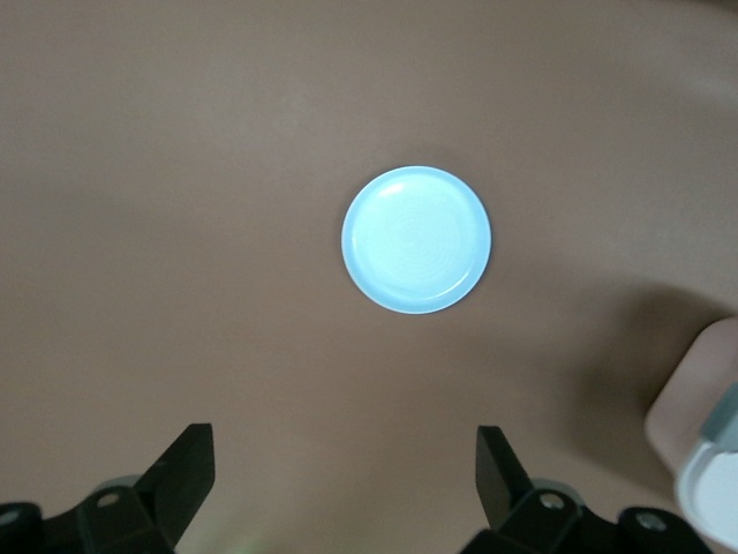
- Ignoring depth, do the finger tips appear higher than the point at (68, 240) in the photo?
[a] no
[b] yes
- [a] no
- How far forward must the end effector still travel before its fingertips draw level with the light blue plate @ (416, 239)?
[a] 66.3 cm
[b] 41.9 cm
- [b] 41.9 cm
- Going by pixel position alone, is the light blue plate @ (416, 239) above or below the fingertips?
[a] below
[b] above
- [b] above
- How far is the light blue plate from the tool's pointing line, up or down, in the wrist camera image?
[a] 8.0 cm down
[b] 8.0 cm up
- [b] 8.0 cm up
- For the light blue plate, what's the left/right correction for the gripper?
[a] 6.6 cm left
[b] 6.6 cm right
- [b] 6.6 cm right
